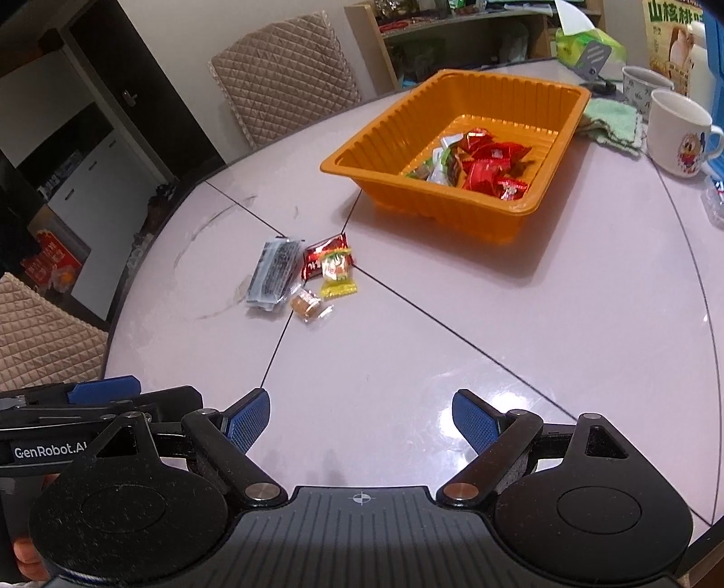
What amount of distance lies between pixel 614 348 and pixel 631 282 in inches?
2.59

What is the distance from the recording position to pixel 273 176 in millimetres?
485

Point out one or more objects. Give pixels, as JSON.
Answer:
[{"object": "ribbed orange plastic tray", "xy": [362, 164]}]

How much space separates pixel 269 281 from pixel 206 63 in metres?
1.25

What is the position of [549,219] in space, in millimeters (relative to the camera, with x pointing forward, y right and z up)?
(273, 175, 87)

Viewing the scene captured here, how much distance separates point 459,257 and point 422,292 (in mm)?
47

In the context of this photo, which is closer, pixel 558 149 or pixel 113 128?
pixel 558 149

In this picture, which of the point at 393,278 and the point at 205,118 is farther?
the point at 205,118

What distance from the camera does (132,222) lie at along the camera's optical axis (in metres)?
2.19

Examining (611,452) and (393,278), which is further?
(393,278)

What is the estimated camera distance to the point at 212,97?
3.548 feet

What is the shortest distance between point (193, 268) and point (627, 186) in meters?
0.54

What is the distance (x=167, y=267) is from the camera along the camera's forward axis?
1.498 ft

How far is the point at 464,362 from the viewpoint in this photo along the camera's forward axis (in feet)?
0.77

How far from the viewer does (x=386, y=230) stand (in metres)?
0.33

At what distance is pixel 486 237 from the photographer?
280 mm

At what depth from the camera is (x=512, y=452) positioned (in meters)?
0.07

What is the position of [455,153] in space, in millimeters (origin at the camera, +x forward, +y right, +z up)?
(331, 103, 174)
